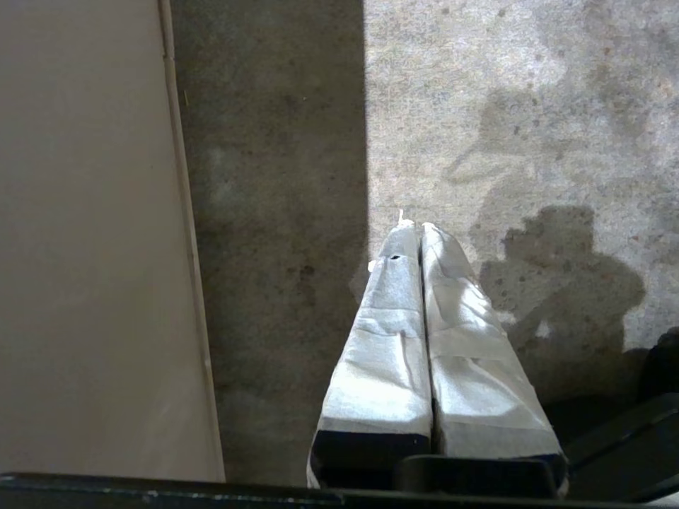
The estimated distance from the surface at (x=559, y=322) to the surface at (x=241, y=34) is 459 millimeters.
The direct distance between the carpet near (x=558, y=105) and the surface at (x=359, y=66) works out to 204 millimeters.
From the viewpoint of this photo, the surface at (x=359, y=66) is 463 millimeters away.
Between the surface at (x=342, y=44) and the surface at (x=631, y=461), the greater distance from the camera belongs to the surface at (x=342, y=44).
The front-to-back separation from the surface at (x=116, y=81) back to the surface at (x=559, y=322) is 247 millimeters.
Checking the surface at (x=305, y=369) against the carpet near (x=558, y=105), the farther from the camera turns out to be the surface at (x=305, y=369).
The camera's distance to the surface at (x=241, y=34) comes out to 469 millimeters.
